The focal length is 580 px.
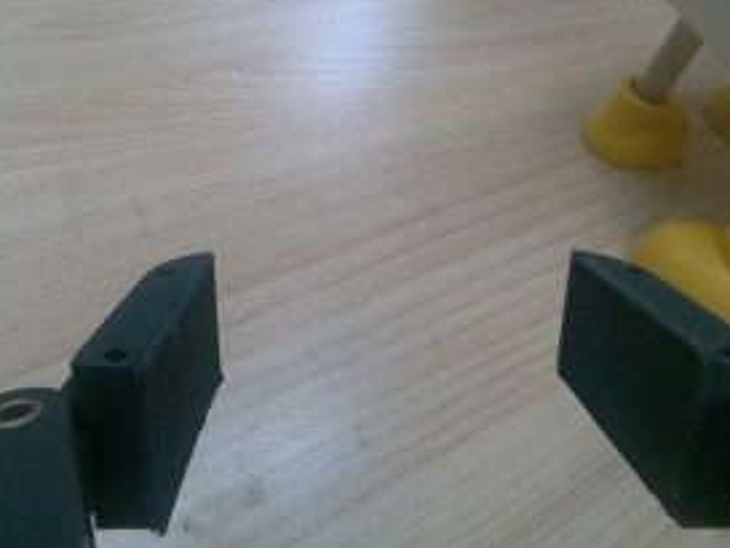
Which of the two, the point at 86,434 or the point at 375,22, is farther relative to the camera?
the point at 375,22

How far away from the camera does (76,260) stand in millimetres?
182

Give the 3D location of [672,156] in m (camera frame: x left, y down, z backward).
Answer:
(-0.134, -0.052, -0.260)

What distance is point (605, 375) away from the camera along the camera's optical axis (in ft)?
0.303

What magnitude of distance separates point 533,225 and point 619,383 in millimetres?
148

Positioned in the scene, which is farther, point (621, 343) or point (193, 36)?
point (193, 36)

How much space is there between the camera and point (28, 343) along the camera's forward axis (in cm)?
16.5

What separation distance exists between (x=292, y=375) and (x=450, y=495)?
57 millimetres

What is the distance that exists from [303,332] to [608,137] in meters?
0.162

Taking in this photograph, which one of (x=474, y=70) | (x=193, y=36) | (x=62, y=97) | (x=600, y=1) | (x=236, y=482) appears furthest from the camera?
(x=600, y=1)

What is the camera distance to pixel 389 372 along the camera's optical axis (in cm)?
18.3

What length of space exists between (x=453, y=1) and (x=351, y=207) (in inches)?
6.43

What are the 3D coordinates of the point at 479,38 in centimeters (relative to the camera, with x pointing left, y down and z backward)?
(-5.8, -12.0, -29.6)

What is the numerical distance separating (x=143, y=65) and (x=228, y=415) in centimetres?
15.8

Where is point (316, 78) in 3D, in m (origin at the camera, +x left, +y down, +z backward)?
(0.022, -0.087, -0.254)

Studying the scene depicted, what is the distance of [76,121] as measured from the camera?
21.5 cm

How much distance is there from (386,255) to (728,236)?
117mm

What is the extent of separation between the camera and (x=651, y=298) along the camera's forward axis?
8.5 cm

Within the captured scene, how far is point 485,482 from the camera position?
0.171 m

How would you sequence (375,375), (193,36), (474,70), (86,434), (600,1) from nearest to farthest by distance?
(86,434), (375,375), (193,36), (474,70), (600,1)

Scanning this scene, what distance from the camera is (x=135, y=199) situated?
7.87 inches

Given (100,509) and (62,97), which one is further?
(62,97)

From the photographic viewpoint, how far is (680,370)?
0.076 meters
